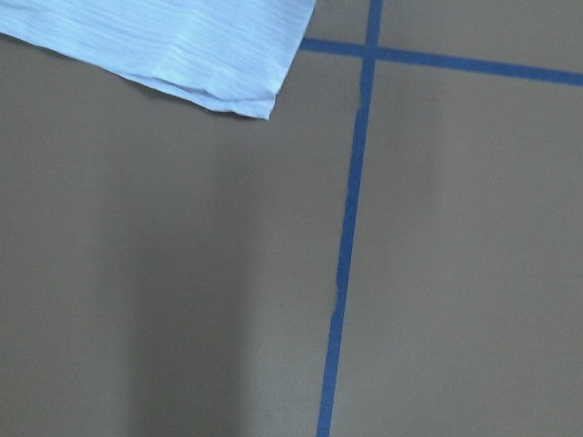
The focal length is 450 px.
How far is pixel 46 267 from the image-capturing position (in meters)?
0.332

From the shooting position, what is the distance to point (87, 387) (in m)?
0.333

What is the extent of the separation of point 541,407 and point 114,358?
322 mm

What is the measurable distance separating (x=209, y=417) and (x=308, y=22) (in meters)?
0.307

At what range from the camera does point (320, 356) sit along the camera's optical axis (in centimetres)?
33.4

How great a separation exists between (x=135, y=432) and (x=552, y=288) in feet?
1.084

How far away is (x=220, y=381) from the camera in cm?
33.5

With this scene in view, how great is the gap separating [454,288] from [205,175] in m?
0.206

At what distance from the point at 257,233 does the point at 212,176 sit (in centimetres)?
5.5

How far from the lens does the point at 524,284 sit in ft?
1.099

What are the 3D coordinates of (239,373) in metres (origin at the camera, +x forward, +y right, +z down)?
(0.335, -0.039, 0.116)

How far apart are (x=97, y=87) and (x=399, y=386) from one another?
31.8 cm

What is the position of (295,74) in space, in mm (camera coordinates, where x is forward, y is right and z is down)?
(339, 3, -109)

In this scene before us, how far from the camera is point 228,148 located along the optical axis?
0.337 m

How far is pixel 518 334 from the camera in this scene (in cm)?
33.5

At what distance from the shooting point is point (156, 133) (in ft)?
1.101

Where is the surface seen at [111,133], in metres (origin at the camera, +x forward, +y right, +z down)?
(0.335, -0.134, -0.063)

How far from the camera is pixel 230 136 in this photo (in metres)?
0.337
